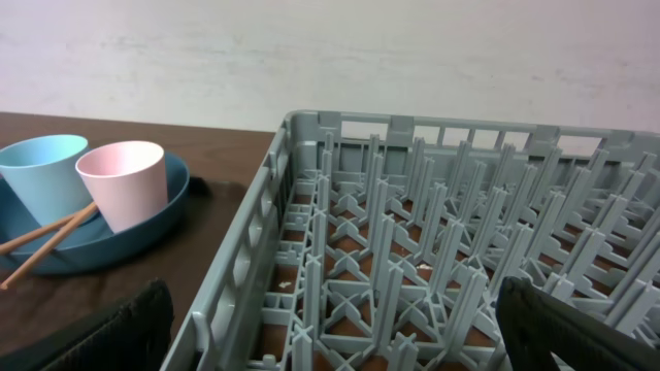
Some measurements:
In the image, the sideways direction toward the cup for the gripper is left.
The way the cup must go, vertically in the frame, to land at the blue plate seen at [95, 247] is down.
To line up with the gripper, the blue plate seen at [95, 247] must be moved to the right in this image.
